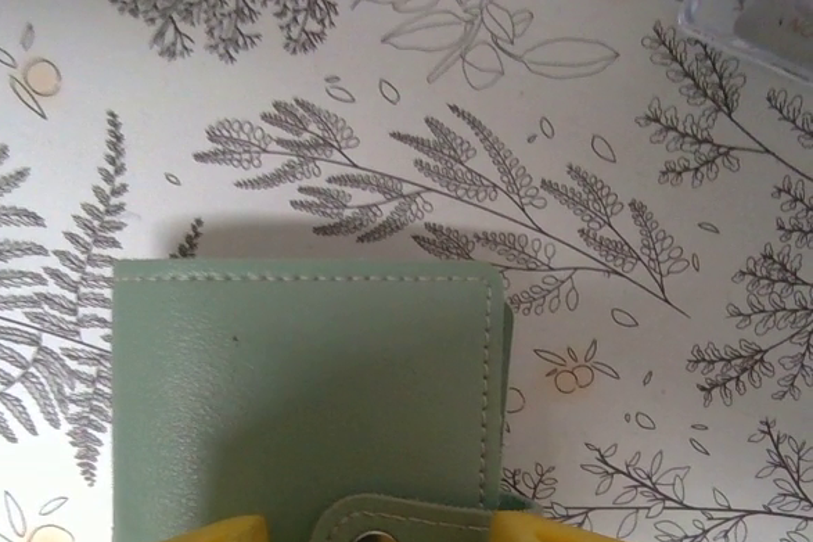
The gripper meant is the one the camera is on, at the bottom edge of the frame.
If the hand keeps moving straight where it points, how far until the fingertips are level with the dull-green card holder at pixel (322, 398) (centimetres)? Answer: That'd be 1.1 centimetres.
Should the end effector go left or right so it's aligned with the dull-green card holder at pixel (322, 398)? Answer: Left, as far as I can tell.
